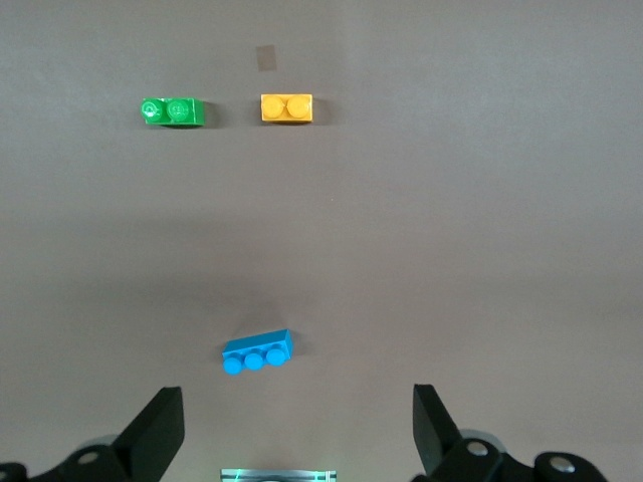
> camera to the green two-stud brick at <174, 110> distance pls
[A] 283mm [B] 471mm
[B] 471mm
> checking depth order, the yellow block at <285, 106> or the blue brick at <257, 351> nearer the camera?
[A] the blue brick [B] the yellow block
[B] the yellow block
> Out of the yellow block at <285, 106> and the blue brick at <257, 351>, which has the greater longest dimension?
[A] the yellow block [B] the blue brick
[B] the blue brick
> Estimate the real-world distance between the yellow block at <285, 106> and the green two-stud brick at <174, 110>.
[A] 135mm [B] 288mm [C] 612mm
[A] 135mm
